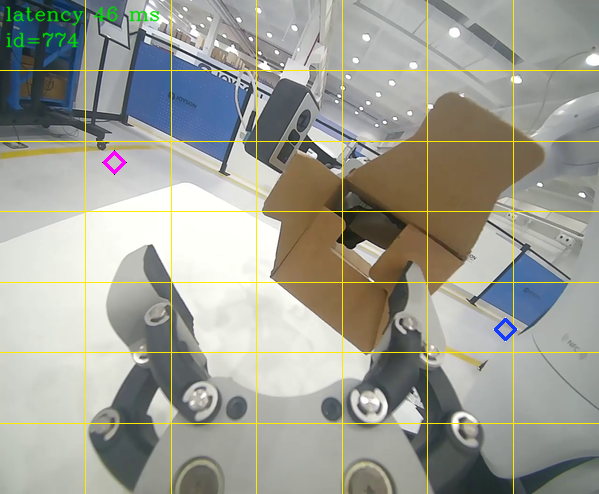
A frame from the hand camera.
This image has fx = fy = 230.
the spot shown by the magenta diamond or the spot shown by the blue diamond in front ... the spot shown by the magenta diamond
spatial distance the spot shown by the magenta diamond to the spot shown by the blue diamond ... 5.2m
